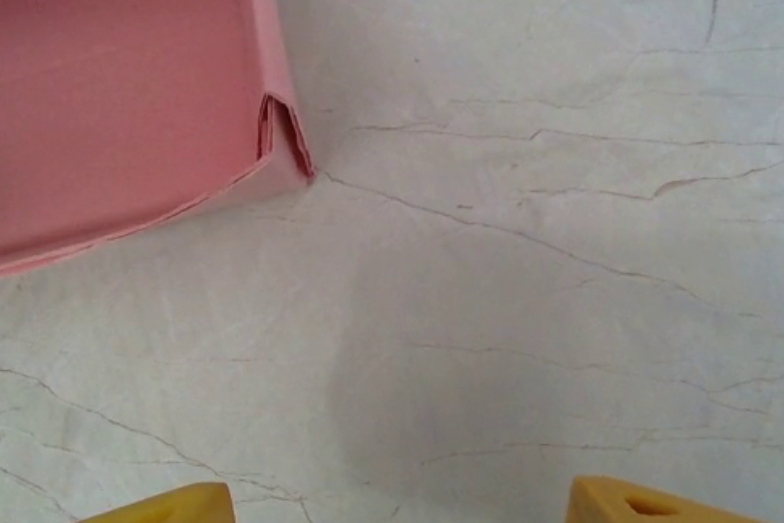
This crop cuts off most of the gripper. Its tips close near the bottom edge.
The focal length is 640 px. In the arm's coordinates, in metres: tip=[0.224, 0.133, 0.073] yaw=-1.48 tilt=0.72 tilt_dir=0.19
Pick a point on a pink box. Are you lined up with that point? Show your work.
Pink box: pixel (84, 81)
Where the gripper would land if it went straight down: (420, 487)
Gap right in the picture ≈ -0.098 m
Gap up in the picture ≈ 0.115 m
Picture right, in the arm's axes = (cos(yaw), sin(yaw)) = (cos(-1.48), sin(-1.48)) = (0.091, -0.996)
Picture up, in the arm's axes = (-sin(yaw), cos(yaw)) = (0.996, 0.091)
Move = gap right × picture right + gap up × picture up = -0.098 × (0.091, -0.996) + 0.115 × (0.996, 0.091) = (0.106, 0.108) m
New position = tip + move = (0.224, 0.133) + (0.106, 0.108) = (0.330, 0.241) m
Distance to move = √(0.106² + 0.108²) = 0.151 m
Lined up (within 0.02 m)? 0.151 ≥ 0.02, so no
